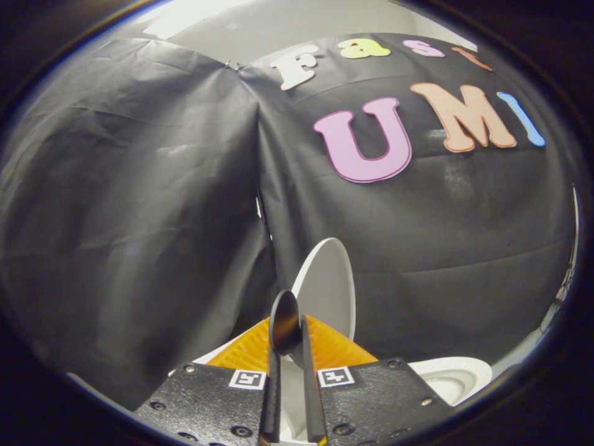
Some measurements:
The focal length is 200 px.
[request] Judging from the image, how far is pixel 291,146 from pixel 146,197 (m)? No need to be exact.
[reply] 0.50 m
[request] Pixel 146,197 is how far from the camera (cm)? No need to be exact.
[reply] 34 cm
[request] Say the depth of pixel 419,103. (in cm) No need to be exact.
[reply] 43 cm
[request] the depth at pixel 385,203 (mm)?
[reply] 510 mm
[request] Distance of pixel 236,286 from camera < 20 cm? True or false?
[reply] false
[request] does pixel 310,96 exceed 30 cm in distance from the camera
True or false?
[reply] true
